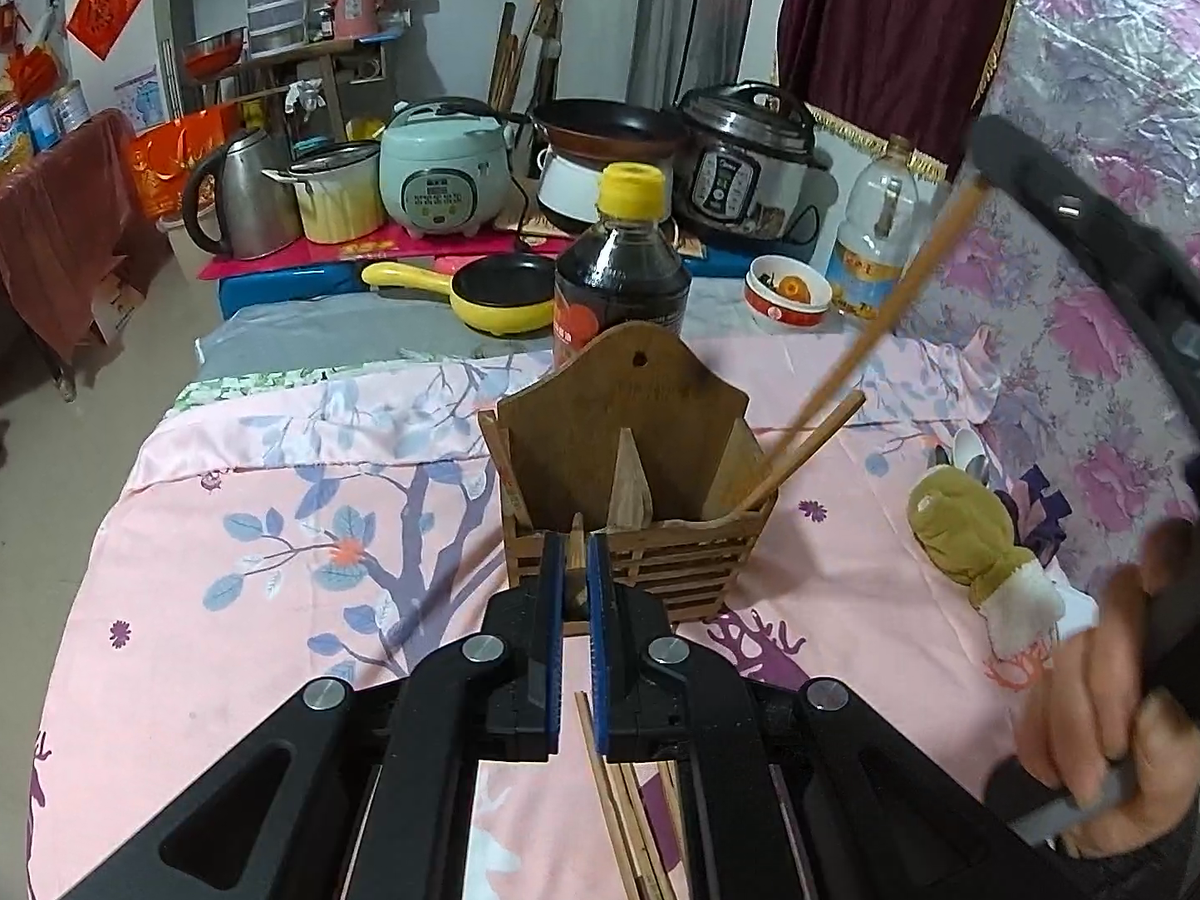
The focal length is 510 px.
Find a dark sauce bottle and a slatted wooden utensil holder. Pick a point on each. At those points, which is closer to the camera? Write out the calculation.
Dark sauce bottle: at (622, 273), depth ~ 25.1 cm
Slatted wooden utensil holder: at (636, 442), depth ~ 29.3 cm
Comparison: 25.1 < 29.3
Closer: dark sauce bottle
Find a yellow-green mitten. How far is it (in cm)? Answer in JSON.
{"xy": [958, 521], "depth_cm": 34.3}
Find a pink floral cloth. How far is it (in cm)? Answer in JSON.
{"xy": [280, 539], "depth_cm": 35.2}
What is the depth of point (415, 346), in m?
0.565
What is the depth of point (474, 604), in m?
0.333
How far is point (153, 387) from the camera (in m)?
1.119
